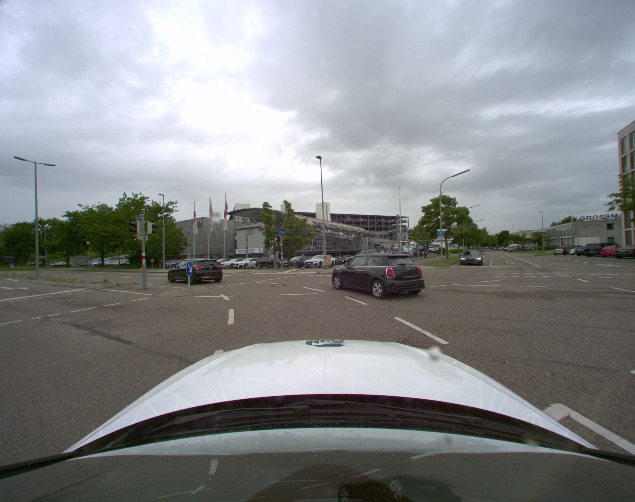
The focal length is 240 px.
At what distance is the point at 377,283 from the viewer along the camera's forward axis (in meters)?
7.48

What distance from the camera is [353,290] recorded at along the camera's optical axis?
904 centimetres

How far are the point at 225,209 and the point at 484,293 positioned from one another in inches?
1054

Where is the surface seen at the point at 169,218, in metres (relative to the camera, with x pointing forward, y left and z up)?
(36.25, 23.21, 4.66)

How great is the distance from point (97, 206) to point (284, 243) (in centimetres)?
3665

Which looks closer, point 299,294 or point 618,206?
point 299,294

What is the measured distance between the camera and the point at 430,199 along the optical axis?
28895mm

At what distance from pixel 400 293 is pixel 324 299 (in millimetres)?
2716

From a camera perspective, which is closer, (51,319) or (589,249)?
(51,319)

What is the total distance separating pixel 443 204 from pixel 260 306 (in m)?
28.8

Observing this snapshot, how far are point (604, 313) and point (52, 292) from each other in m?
20.7

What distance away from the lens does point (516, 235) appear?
74.6 metres

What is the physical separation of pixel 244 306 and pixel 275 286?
4.17 m

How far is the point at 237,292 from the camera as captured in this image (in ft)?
31.4

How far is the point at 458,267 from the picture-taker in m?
19.9

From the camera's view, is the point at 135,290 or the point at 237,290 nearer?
the point at 237,290

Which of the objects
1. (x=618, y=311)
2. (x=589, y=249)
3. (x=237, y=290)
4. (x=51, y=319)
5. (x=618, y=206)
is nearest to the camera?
(x=618, y=311)

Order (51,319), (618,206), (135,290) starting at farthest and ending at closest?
(618,206) → (135,290) → (51,319)

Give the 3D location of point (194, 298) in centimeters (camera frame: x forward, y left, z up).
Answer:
(845, 452, -173)

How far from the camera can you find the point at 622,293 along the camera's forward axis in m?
6.96

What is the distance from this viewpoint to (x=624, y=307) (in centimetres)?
541

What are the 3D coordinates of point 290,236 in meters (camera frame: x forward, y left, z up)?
(24.31, 3.17, 1.31)

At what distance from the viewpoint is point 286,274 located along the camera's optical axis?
59.2ft
